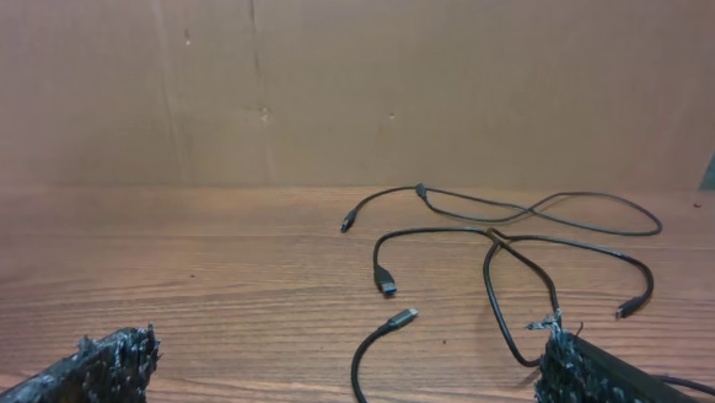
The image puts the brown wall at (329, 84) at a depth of 57.8 centimeters.
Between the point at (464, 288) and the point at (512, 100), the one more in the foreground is the point at (464, 288).
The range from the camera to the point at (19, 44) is 57.8 centimeters.
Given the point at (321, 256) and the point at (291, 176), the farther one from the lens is the point at (291, 176).
